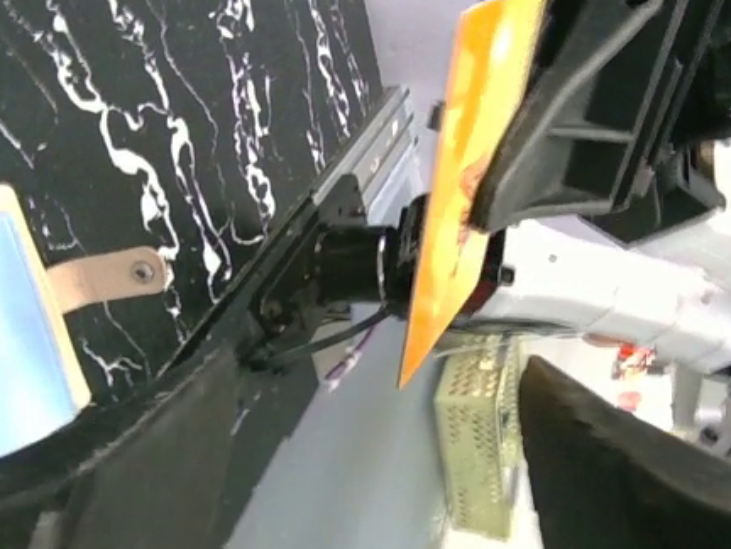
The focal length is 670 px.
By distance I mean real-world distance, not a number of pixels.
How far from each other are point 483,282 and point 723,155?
0.167 metres

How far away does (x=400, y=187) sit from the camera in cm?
72.7

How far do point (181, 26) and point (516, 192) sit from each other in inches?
11.23

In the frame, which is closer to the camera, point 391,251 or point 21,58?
point 21,58

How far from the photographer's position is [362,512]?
635 mm

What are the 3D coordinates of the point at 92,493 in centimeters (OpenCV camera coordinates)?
(-3.6, 2.9, 8.9)

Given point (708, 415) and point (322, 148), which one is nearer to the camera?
point (322, 148)

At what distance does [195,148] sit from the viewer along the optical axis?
39.1 centimetres

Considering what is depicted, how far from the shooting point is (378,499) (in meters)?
0.670

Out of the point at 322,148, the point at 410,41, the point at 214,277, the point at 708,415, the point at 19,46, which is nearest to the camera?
the point at 19,46

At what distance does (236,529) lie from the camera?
0.428m

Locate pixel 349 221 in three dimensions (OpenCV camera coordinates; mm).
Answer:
(-14, -46, 580)

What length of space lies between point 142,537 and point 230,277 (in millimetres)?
324

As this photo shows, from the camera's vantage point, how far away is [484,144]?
0.483 feet

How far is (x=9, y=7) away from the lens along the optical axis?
0.274 meters

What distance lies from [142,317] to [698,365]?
0.392 m

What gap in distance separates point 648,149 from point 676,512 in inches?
6.51

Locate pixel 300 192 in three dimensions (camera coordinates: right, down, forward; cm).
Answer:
(-5.0, -6.3, 51.2)

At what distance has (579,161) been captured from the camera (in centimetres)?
20.5

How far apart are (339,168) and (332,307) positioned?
0.128 meters

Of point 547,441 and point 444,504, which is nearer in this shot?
point 547,441

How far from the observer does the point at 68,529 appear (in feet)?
0.271

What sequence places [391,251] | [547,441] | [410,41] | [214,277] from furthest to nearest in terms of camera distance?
[410,41] > [391,251] > [214,277] > [547,441]
